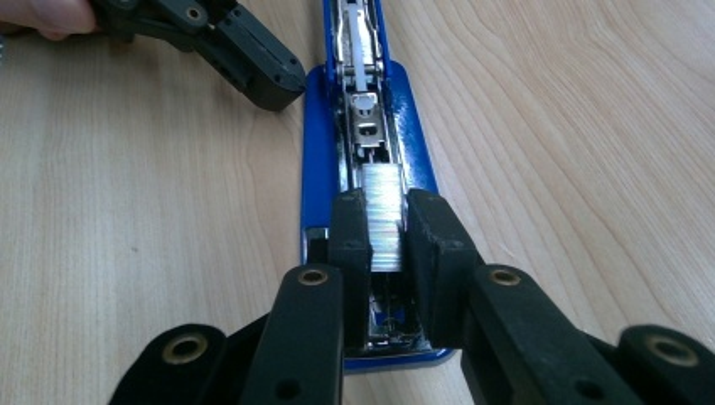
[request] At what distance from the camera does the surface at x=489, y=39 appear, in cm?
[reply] Roughly 19.6cm.
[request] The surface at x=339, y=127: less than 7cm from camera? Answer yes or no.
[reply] no
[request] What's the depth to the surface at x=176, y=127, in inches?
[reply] 6.9in or so.
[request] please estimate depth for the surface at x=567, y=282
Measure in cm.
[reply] It's roughly 14.3cm from the lens.
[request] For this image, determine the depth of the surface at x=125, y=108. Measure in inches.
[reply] Maybe 7.0in.
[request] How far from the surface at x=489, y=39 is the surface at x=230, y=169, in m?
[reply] It comes to 0.151m.
